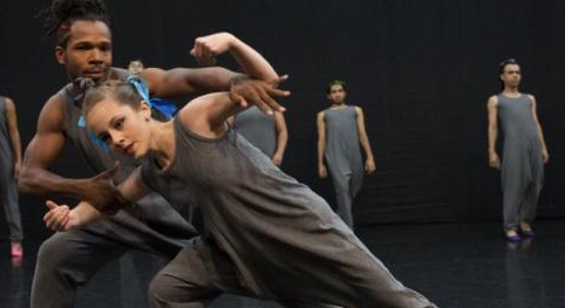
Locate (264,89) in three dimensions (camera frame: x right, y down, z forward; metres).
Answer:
(-0.04, -0.16, 2.30)

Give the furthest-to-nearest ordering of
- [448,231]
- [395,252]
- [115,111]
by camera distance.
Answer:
[448,231], [395,252], [115,111]

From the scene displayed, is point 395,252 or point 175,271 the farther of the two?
point 395,252

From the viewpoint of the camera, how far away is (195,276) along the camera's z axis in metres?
2.77

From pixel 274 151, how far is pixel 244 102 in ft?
16.4

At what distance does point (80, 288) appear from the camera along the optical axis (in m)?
5.30

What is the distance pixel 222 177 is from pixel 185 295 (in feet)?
1.44

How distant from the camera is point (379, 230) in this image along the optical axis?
8.18 metres

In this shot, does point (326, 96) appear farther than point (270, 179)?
Yes

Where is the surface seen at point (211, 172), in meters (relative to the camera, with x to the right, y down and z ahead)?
(-0.19, 0.05, 2.55)

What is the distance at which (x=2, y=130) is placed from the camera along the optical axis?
7155 millimetres

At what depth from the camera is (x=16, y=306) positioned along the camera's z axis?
472cm

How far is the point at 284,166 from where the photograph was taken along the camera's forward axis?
27.8 ft

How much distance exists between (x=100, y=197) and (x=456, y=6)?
646cm

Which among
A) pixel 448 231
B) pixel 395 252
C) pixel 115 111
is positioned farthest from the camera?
pixel 448 231

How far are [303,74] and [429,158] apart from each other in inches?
54.2

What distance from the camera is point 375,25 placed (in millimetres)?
8583

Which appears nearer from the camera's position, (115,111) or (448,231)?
(115,111)

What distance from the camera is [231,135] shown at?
2.60m

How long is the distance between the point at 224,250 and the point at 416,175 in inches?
235

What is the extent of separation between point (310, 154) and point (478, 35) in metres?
1.88

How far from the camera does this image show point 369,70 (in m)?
8.60

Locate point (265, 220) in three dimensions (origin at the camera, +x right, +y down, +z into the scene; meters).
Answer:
(-0.05, 0.19, 2.63)
